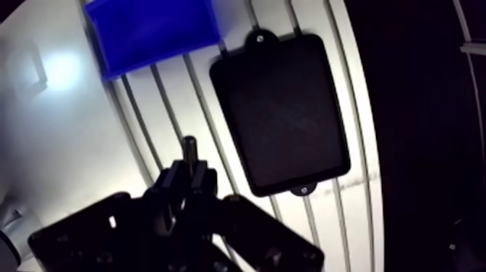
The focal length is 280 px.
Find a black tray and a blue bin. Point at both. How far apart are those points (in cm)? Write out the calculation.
Black tray: pixel (278, 108), depth ≈ 36.2 cm
Blue bin: pixel (152, 30), depth ≈ 33.9 cm
Difference across the image ≈ 20.1 cm
Depth difference = 36.2 − 33.9 = 2.3 cm
Total distance = √(difference across the image² + depth difference²) = √(20.1² + 2.3²) = 20.2 cm
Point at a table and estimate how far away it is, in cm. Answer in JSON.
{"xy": [57, 145], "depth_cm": 40.5}
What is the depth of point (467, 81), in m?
1.163
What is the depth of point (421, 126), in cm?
126.3
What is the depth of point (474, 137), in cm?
126.5
